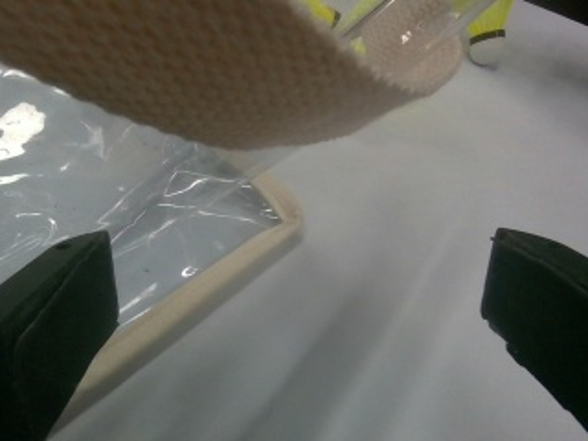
<question>What distance separates pixel (63, 305) from the camera?
A. 65 mm
B. 406 mm
C. 119 mm
D. 220 mm</question>
<answer>A.</answer>
<question>What's the length of the vector from pixel (271, 272) to pixel (63, 305)?
A. 68 mm
B. 167 mm
C. 262 mm
D. 106 mm</question>
<answer>D.</answer>
<question>Pixel (377, 243) or pixel (271, 272), farther from camera?
A. pixel (377, 243)
B. pixel (271, 272)</question>
<answer>A.</answer>
<question>If I'm looking through this camera, how far away is pixel (184, 282)?
A. 66 mm
B. 151 mm
C. 44 mm
D. 100 mm</question>
<answer>B.</answer>
<question>What's the depth to pixel (140, 39)?
A. 67 mm
B. 40 mm
C. 114 mm</question>
<answer>B.</answer>
<question>Report the depth value at pixel (15, 158).
A. 107 mm
B. 169 mm</question>
<answer>B.</answer>
<question>What distance is there between pixel (184, 282) and pixel (377, 243)?
A. 133 mm
B. 64 mm
C. 92 mm</question>
<answer>C.</answer>
<question>Tell me the distance between the camera and pixel (554, 76).
A. 577 mm
B. 377 mm
C. 247 mm
D. 162 mm</question>
<answer>B.</answer>
